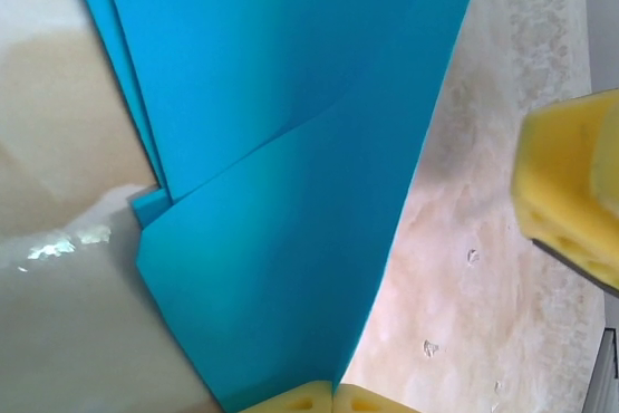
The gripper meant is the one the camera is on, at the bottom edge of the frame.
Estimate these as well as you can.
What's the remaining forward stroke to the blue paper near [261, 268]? It's 0.7 cm.
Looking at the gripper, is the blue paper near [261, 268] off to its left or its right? It's left for the blue paper near [261, 268].
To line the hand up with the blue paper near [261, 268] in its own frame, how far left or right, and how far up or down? Shift 1.4 cm to the left and 2.9 cm up.
